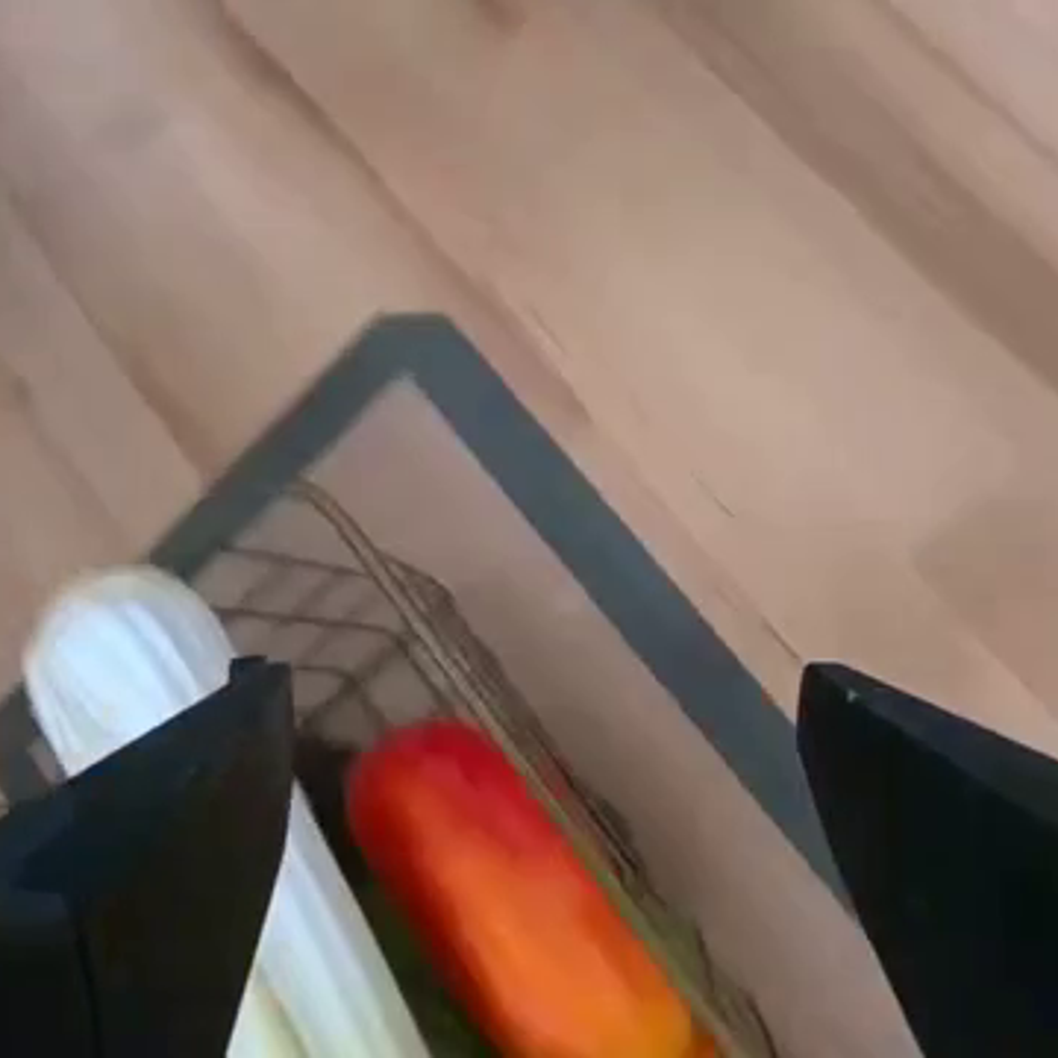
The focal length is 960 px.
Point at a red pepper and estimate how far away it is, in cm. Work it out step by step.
Location: (568, 994)
Opposite edges: (442, 970), (582, 868)
Span in pixels = sqrt((582 - 442)^2 + (970 - 868)^2) = 173 px
Real span ≈ 4.5 cm
Depth = focal length * real span / span in pixels = 960 * 4.5 / 173 = 25.0 cm
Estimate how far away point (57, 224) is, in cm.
43.7
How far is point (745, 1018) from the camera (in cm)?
31.5
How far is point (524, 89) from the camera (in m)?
0.358
